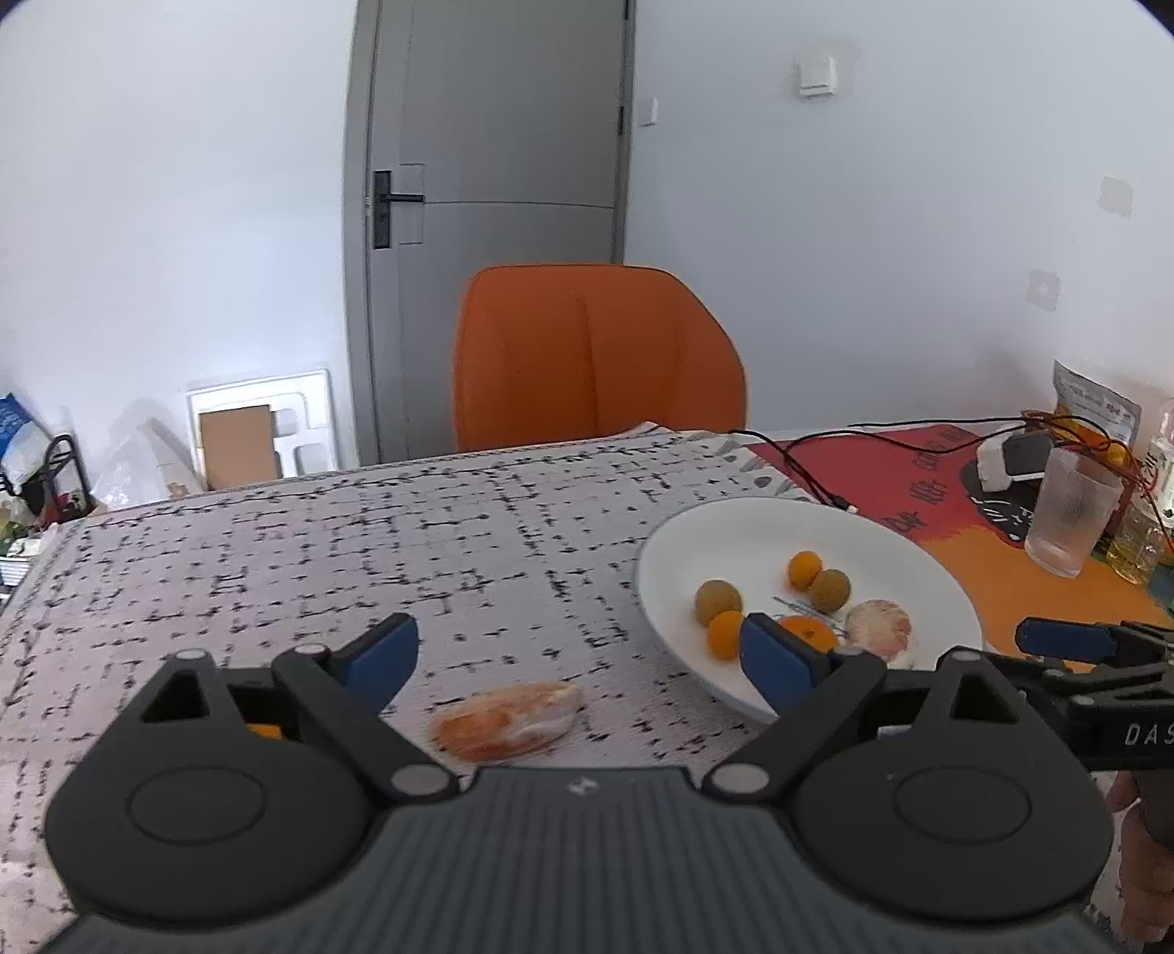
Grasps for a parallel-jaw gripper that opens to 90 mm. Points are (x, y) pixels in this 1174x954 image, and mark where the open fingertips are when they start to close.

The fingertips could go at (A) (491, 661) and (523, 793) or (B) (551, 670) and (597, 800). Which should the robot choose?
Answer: A

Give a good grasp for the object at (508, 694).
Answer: [[423, 743], [593, 697]]

